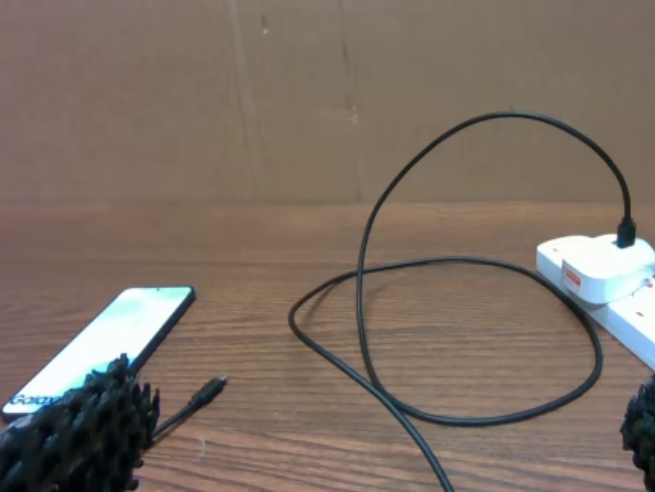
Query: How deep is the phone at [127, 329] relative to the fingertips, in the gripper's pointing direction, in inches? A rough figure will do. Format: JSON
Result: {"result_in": 11}
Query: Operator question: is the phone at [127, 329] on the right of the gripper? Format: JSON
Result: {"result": false}
